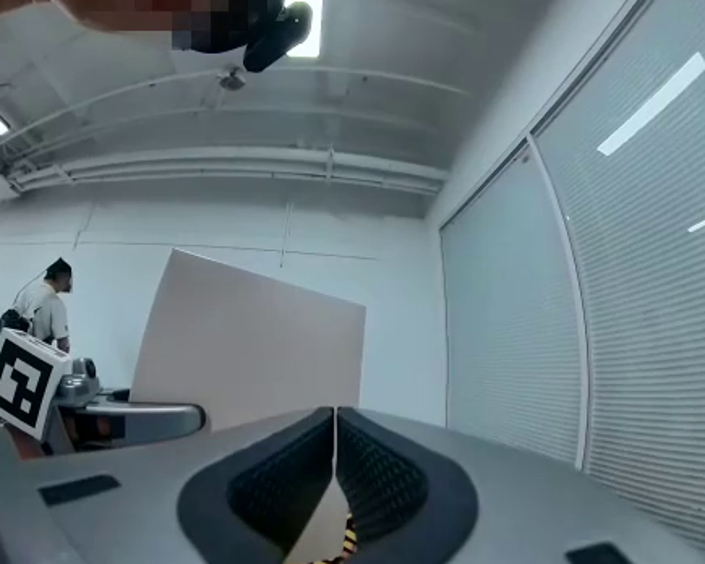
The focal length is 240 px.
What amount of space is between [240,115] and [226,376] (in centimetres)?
317.6

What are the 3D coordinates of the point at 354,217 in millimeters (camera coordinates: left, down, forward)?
(-21, -647, 2429)

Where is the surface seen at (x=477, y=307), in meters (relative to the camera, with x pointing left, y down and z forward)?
(-0.841, 0.169, 1.568)

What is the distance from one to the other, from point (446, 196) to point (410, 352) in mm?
1403

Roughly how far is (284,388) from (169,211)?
2.802 metres

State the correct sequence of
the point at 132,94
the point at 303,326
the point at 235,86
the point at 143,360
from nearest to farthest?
the point at 143,360
the point at 303,326
the point at 235,86
the point at 132,94

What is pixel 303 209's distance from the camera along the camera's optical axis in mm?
2373

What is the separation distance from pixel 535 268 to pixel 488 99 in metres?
1.269

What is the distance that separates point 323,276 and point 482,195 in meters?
1.439

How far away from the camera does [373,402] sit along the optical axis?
189.5 cm

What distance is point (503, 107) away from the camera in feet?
4.209

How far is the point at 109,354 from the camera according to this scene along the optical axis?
1657mm

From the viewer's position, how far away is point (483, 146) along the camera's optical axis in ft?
5.017

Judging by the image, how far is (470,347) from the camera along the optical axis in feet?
5.185

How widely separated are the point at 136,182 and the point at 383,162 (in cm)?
284.5

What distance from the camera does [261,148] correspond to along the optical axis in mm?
1781

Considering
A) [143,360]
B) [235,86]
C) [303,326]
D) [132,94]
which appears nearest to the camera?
[143,360]

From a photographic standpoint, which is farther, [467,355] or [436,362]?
[436,362]

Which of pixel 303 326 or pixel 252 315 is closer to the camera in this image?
pixel 252 315

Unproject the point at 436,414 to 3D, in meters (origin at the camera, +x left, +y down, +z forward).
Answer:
(-0.689, 1.059, 1.806)

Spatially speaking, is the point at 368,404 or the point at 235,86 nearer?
the point at 235,86

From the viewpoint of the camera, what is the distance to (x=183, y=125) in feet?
7.350

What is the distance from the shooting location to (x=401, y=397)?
1926 millimetres
